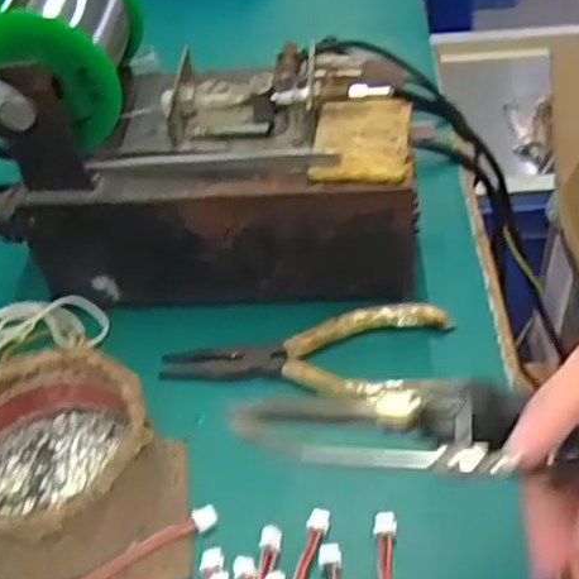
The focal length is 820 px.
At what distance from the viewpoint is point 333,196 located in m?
0.355

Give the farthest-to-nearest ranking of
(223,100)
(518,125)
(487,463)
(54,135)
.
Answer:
(518,125), (223,100), (54,135), (487,463)

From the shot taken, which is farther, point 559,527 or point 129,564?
point 129,564

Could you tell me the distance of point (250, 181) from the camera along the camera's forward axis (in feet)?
1.203

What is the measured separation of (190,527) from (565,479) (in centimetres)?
14.7

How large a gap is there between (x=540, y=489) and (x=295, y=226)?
17.1cm

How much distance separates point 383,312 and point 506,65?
40.82 inches

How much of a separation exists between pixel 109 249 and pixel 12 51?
0.095 meters

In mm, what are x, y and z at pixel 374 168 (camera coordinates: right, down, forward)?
(37, -52, 354)

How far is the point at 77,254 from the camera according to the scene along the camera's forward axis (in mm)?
387

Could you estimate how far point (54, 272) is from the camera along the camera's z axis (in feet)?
1.297

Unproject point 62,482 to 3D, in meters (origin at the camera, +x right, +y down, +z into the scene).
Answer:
(-0.091, 0.078, 0.337)

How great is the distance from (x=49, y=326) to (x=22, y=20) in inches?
5.68

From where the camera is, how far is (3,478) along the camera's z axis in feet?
1.118

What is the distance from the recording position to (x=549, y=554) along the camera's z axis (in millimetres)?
243

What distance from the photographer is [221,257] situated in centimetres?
38.4

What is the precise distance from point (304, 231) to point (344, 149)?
0.041 metres

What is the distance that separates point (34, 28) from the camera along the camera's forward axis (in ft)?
1.115

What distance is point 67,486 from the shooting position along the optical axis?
0.335 meters

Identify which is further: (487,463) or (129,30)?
(129,30)

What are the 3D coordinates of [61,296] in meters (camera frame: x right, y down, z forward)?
(-0.112, 0.003, 0.410)

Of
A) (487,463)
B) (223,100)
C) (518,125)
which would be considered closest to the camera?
(487,463)
